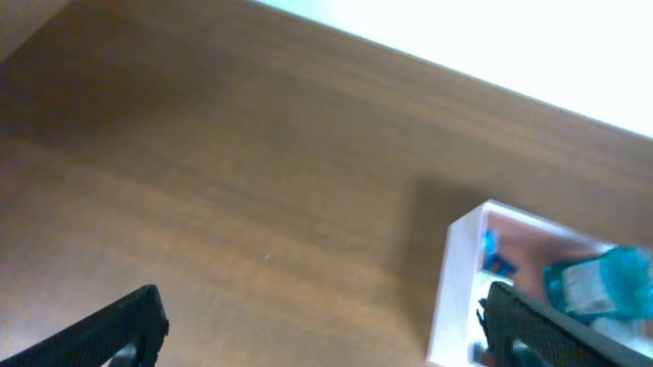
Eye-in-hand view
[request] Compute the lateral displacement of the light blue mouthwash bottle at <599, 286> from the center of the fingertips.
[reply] For the light blue mouthwash bottle at <599, 286>: 32.0cm to the right.
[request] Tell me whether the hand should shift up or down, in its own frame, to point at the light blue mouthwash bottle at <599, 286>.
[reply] For pointing at the light blue mouthwash bottle at <599, 286>, the required vertical shift in the gripper's frame is down.
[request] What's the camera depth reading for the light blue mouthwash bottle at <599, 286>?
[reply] The camera is 38.4cm from the light blue mouthwash bottle at <599, 286>.
